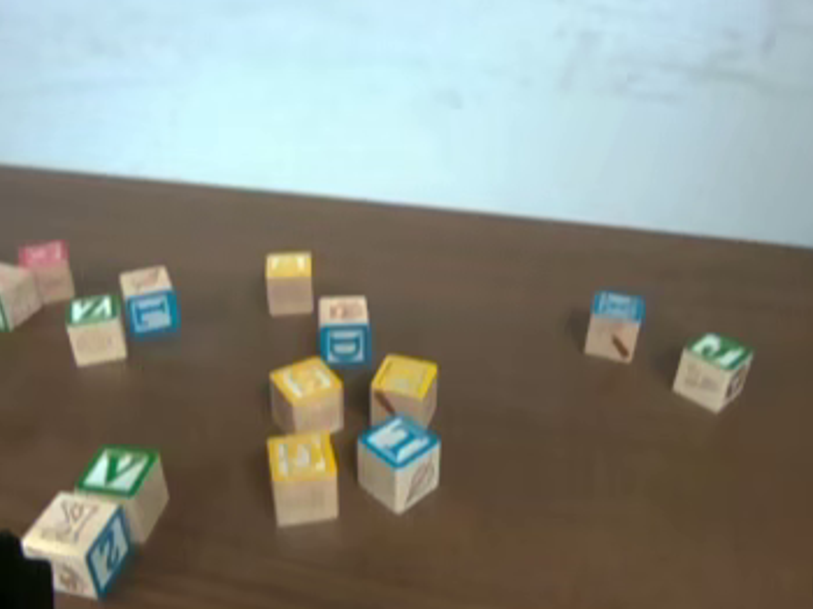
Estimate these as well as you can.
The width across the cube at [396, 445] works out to 3.9 cm.
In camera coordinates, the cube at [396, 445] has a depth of 37.1 cm.
